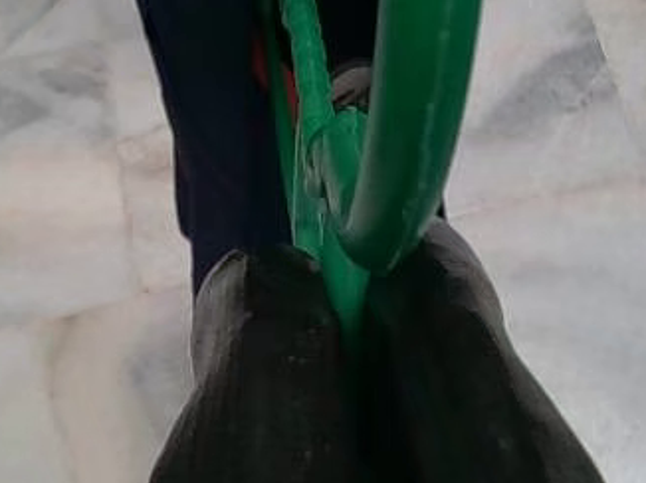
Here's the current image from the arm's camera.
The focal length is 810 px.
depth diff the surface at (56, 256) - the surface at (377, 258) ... 86 centimetres
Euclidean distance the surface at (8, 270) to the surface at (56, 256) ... 6 centimetres
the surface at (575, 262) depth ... 91 centimetres
